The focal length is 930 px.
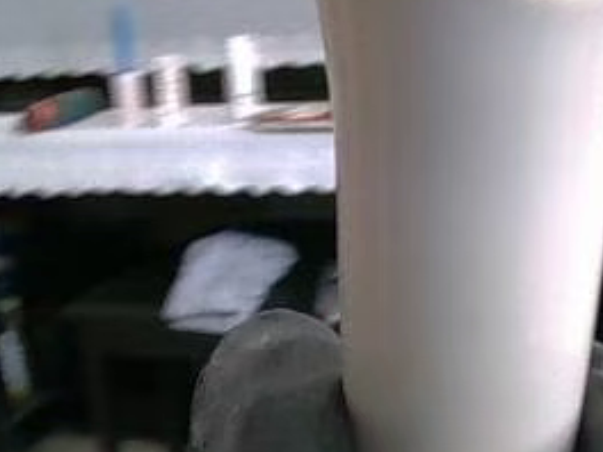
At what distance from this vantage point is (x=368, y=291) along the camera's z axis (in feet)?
0.24

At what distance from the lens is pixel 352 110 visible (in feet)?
0.22

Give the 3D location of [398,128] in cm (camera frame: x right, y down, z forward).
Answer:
(0.7, -0.7, 6.4)

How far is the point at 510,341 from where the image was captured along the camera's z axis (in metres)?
0.07

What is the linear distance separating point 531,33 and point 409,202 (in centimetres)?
1.4

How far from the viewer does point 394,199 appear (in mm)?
67

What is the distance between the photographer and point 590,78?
0.06 meters

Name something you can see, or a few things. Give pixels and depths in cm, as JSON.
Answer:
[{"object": "cream broom handle", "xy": [471, 288], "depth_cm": 6.7}]

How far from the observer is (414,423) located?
0.07m

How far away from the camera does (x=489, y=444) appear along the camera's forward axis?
0.231ft

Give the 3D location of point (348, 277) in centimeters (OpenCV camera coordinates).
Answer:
(0.4, 0.4, 7.5)

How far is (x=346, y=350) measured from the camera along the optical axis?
7.9 centimetres
